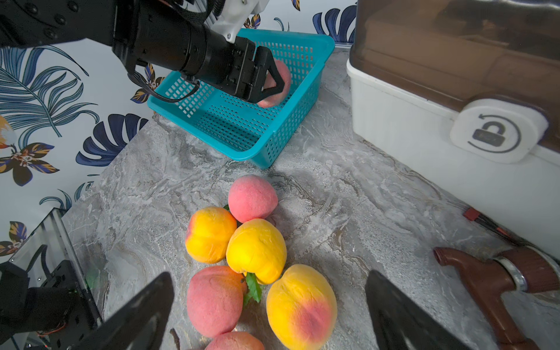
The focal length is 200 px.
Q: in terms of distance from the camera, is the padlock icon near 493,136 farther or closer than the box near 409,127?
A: closer
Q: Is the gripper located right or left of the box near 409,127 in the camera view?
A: left
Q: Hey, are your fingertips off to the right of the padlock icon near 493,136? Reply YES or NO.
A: NO
